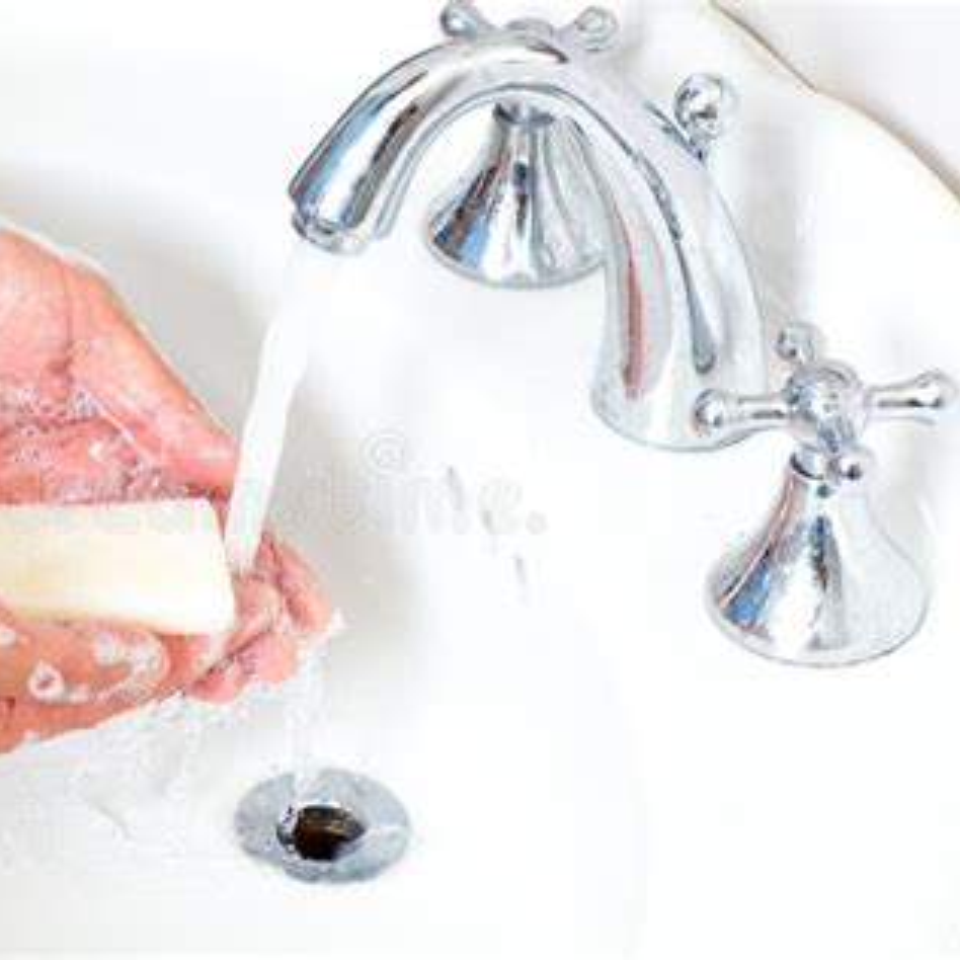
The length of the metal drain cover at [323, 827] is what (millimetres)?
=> 57 mm
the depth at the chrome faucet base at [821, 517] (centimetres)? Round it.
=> 110 cm
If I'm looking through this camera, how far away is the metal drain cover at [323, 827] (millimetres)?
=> 1219 mm
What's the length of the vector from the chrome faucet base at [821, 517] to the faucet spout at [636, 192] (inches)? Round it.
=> 5 in
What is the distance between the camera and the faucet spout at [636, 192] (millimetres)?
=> 1134 mm
